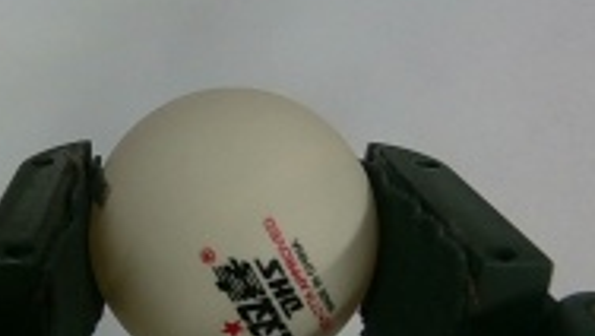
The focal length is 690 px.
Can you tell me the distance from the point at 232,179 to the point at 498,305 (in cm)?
3.4

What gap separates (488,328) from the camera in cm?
7.8

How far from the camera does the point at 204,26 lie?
26.1 centimetres

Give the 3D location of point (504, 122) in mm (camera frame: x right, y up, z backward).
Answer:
(74, 17, -271)

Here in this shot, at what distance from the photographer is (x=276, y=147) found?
0.303 feet

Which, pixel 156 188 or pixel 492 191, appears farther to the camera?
pixel 492 191

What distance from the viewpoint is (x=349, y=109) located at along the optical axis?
0.262 metres

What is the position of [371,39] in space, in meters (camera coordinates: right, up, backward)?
(0.027, 0.049, -0.271)

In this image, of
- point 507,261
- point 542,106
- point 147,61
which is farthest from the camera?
point 542,106

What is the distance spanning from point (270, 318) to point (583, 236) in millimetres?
205

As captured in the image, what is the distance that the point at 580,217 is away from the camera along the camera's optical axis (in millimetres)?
266

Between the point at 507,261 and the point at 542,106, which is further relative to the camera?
the point at 542,106

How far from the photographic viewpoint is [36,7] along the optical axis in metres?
0.251

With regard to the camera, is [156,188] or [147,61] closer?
[156,188]

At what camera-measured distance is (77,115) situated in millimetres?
243

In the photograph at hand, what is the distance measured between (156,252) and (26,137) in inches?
6.82

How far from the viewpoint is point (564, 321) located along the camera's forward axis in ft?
0.243

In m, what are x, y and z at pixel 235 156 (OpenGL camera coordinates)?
(-0.008, 0.001, -0.090)

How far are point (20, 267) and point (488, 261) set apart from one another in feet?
0.161

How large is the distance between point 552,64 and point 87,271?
232 mm

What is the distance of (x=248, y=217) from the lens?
87mm

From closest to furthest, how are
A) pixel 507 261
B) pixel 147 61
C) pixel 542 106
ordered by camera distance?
pixel 507 261
pixel 147 61
pixel 542 106

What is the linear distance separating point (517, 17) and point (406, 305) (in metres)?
0.219
